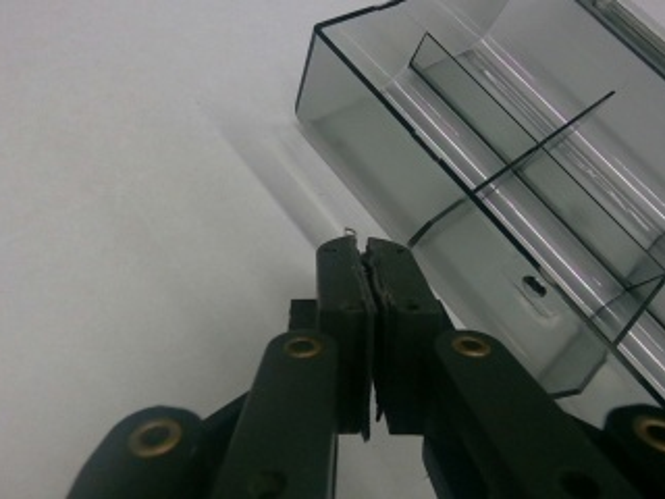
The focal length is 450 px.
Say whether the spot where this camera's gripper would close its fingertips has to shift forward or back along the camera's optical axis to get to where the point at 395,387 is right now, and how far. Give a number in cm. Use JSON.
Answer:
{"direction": "back", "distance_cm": 3.4}

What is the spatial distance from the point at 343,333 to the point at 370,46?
11.1cm

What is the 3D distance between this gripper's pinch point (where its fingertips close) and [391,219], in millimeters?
44

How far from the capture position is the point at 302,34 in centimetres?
19.2

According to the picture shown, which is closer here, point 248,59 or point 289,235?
point 289,235

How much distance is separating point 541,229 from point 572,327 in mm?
72

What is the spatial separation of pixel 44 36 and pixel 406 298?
160 millimetres

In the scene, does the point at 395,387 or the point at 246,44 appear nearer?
the point at 395,387

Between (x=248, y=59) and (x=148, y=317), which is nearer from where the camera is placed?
(x=148, y=317)

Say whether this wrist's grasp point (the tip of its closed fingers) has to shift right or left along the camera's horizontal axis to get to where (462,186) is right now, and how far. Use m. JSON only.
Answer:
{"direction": "right", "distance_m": 0.026}

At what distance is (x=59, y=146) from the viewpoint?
5.46 inches

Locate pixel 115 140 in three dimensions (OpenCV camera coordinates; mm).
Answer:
(-71, -36, 145)

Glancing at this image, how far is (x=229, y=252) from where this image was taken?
0.14 metres

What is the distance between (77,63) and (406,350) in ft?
0.50

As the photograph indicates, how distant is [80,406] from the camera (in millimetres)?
110

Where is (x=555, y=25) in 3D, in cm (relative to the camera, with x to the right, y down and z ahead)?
(9.6, -9.6, 19.4)

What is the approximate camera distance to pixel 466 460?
2.42 inches

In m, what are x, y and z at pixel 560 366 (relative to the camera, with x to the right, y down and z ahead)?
(0.061, 0.031, 0.122)

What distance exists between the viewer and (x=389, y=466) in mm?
123

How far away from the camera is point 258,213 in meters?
0.15

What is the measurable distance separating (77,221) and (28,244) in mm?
14

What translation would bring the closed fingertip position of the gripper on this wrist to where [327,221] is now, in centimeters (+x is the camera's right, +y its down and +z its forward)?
(-0.8, -1.6, 4.1)

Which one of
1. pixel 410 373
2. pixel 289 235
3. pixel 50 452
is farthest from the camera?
pixel 289 235

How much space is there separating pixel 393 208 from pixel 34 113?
0.391ft

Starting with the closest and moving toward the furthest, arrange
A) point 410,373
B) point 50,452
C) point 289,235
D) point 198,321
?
point 410,373, point 50,452, point 198,321, point 289,235

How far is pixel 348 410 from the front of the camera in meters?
0.08

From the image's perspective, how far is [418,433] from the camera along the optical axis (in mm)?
80
